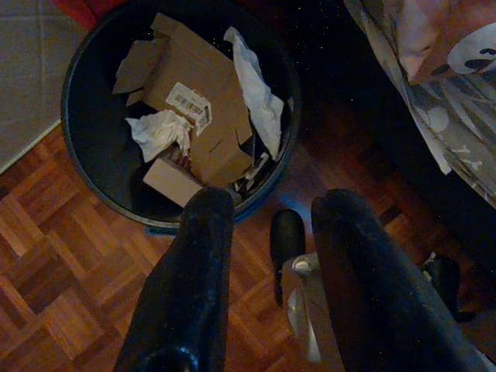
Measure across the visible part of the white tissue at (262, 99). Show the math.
Real span ≈ 14.2 cm
Edge pixels: (237, 30), (279, 144)
Span in pixels = √((279 − 237)² + (144 − 30)²) = 121 px
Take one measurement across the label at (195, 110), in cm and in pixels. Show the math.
Real span ≈ 7.2 cm
Edge pixels: (174, 87), (208, 124)
Span in pixels = √((208 − 174)² + (124 − 87)²) = 50 px
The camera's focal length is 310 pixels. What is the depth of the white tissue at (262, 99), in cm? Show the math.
Distance = focal length × real span ÷ span in pixels = 310 × 14.2 ÷ 121 = 36.4 cm
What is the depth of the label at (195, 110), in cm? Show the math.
Distance = focal length × real span ÷ span in pixels = 310 × 7.2 ÷ 50 = 44.6 cm
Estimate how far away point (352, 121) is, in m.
0.604
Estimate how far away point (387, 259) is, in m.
0.064
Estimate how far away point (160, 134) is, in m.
0.483
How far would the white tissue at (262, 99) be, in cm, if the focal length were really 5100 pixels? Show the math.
Distance = focal length × real span ÷ span in pixels = 5100 × 14.2 ÷ 121 = 598.5 cm
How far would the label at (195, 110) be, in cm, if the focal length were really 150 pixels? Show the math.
Distance = focal length × real span ÷ span in pixels = 150 × 7.2 ÷ 50 = 21.6 cm
